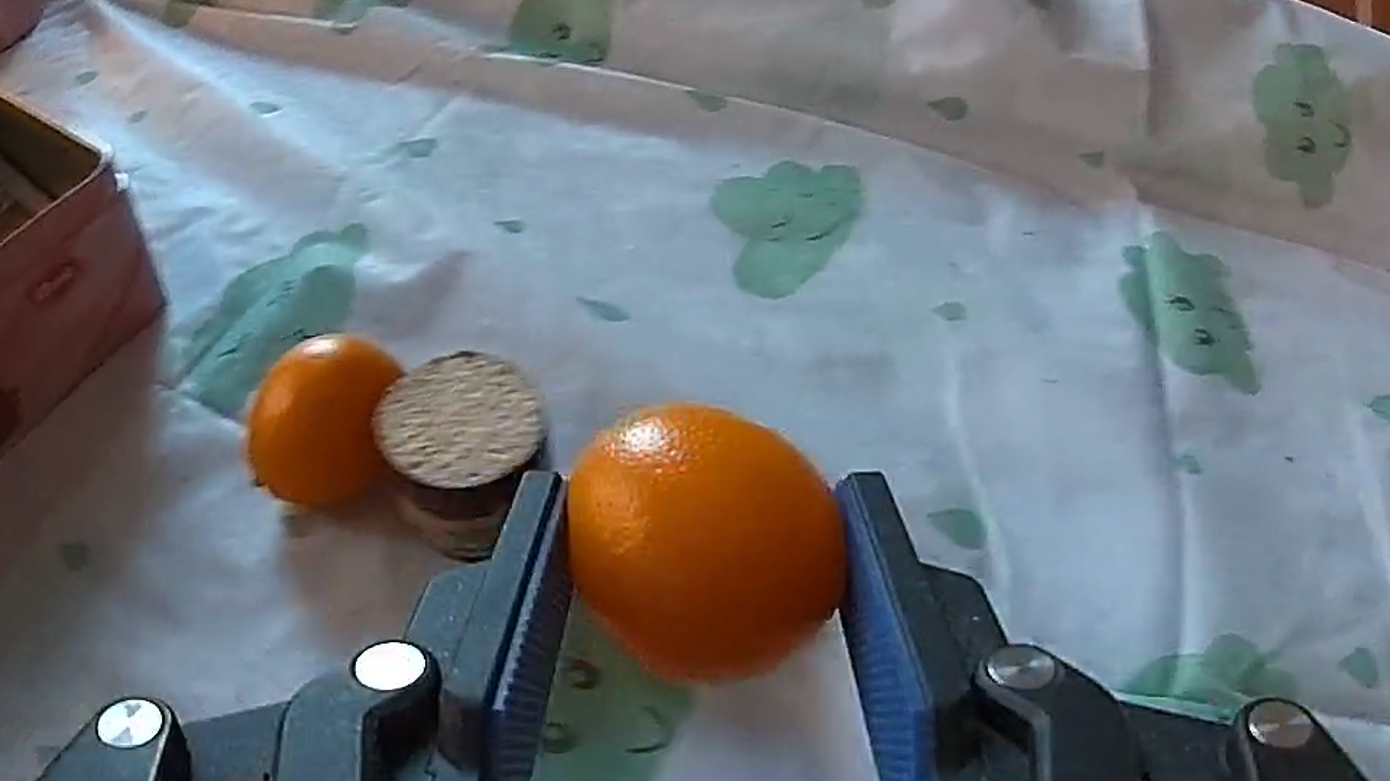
Which side of the pale round lid do I nudge, right or left, so it ends up closer to the middle of the image?
Options: left | right
left

If the pale round lid should be pushed toward the large orange located at x=702, y=541, do the fingers go on its left or right side in the camera image?
Options: right | left
left

If a function returns true when its first argument is farther from the camera, does `check(the pale round lid, the large orange located at x=702, y=541)` return true?
Options: no | yes
yes

